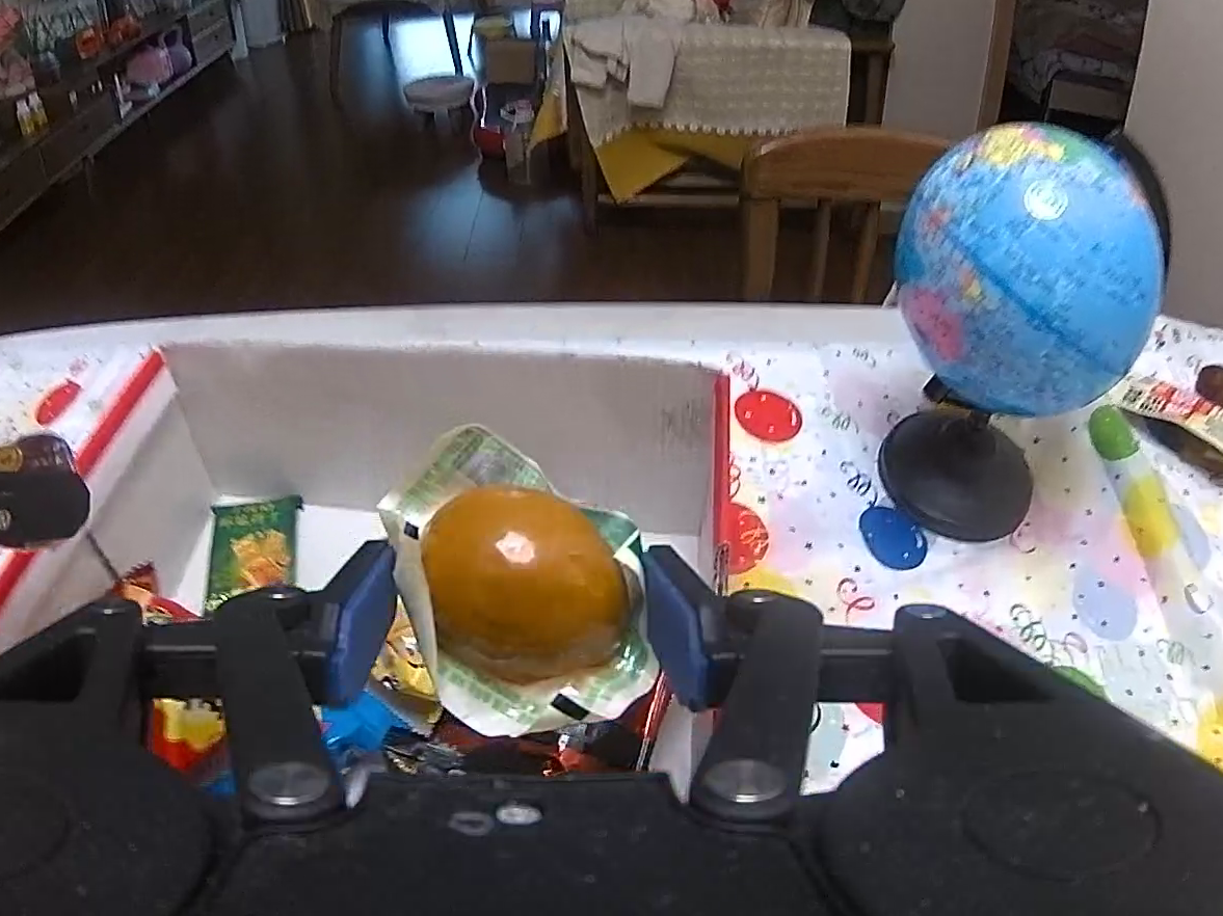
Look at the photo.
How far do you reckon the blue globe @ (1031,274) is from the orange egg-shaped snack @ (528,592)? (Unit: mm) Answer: Straight line: 252 mm.
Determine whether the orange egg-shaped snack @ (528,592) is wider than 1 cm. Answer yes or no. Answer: yes
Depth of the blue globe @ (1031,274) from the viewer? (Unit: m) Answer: Close to 0.258 m.
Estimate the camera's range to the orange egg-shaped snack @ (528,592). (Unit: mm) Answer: The orange egg-shaped snack @ (528,592) sits about 127 mm away.
